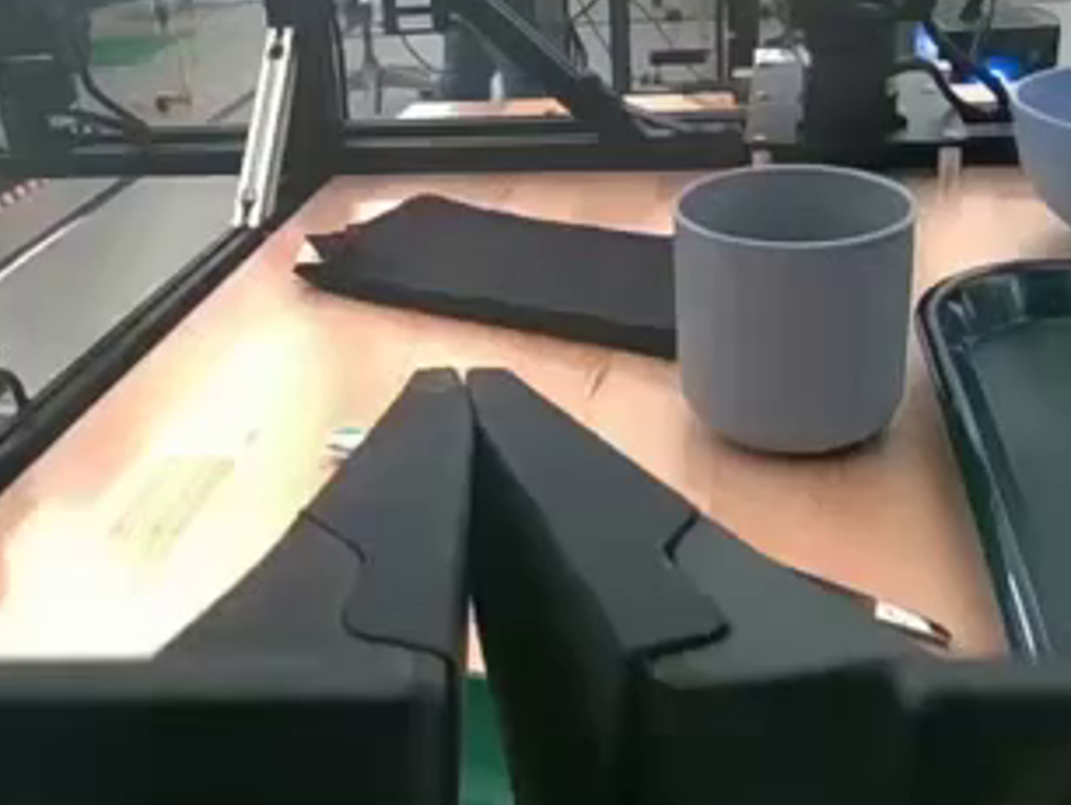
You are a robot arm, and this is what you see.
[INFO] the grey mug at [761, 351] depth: 0.399m
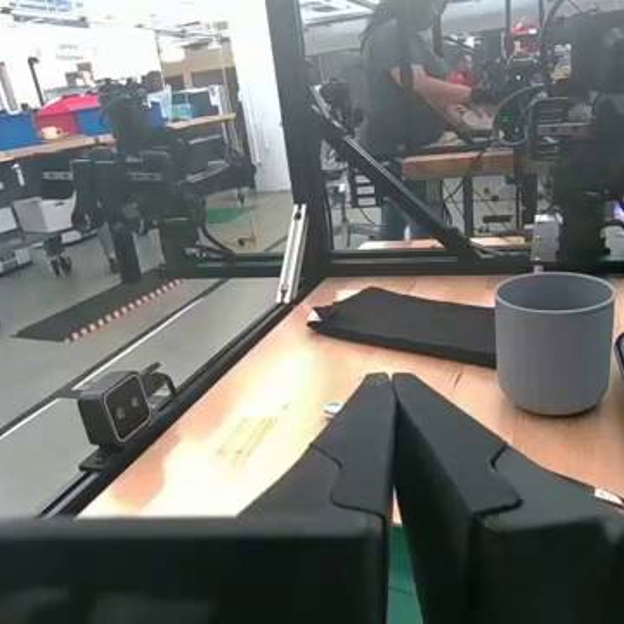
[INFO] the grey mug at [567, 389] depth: 0.400m
